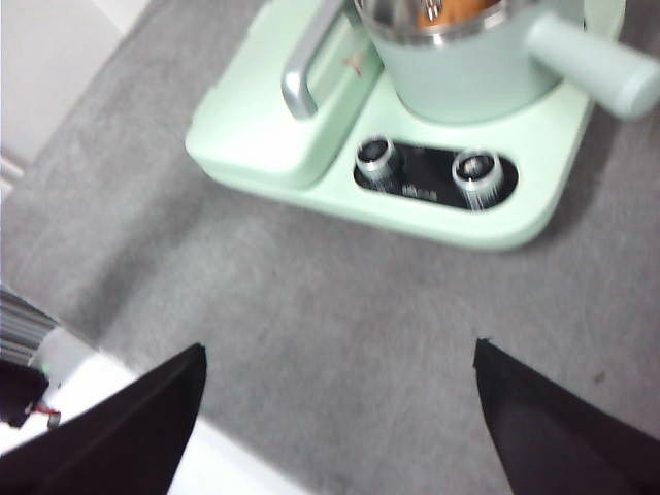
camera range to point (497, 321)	34.5 centimetres
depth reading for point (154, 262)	54.2 centimetres
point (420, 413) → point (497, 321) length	8.8 centimetres
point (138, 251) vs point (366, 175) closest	point (366, 175)
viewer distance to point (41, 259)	64.6 centimetres
